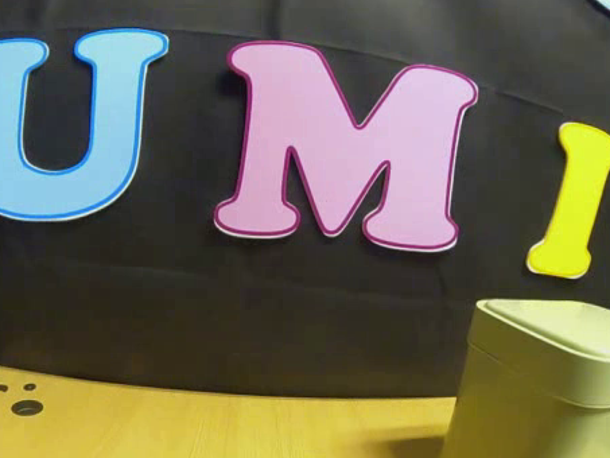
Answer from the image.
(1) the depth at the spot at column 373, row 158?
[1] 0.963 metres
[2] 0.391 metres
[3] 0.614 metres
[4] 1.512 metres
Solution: 3
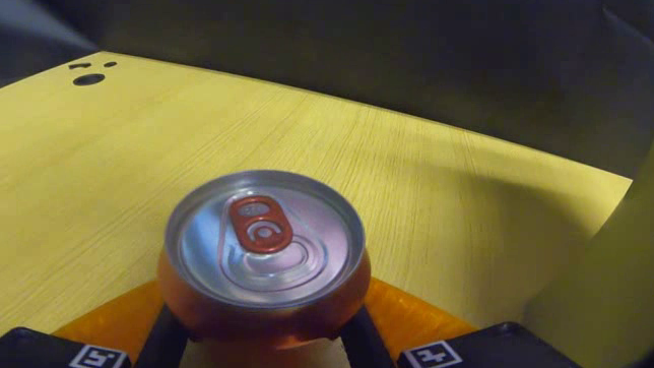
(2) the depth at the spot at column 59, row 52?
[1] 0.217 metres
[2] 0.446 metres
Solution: 2
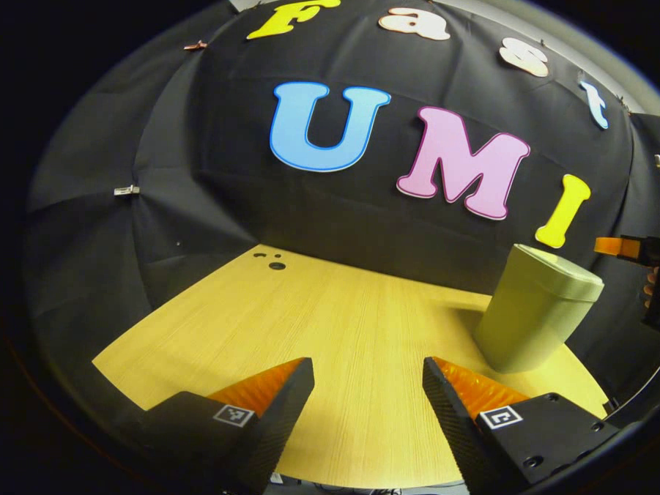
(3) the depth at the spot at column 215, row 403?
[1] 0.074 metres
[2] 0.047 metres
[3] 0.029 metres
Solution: 1
